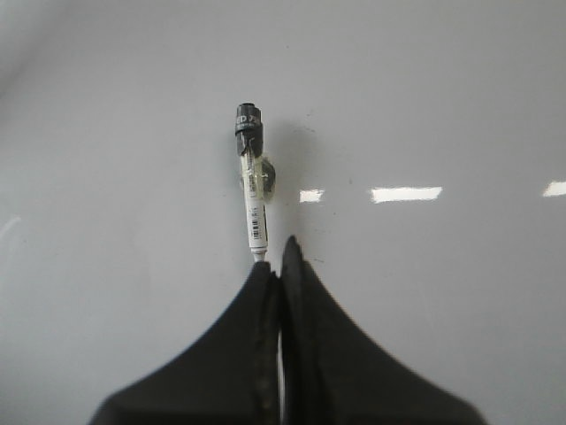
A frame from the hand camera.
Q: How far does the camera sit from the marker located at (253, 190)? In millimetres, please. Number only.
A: 325
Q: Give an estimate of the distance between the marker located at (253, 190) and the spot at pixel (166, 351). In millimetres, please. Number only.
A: 140
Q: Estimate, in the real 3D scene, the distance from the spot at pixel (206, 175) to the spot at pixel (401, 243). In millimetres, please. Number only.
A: 169
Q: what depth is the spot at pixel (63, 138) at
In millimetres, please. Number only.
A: 363
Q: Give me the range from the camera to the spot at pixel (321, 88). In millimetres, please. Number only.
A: 368
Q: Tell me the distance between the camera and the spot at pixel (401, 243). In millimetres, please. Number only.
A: 352
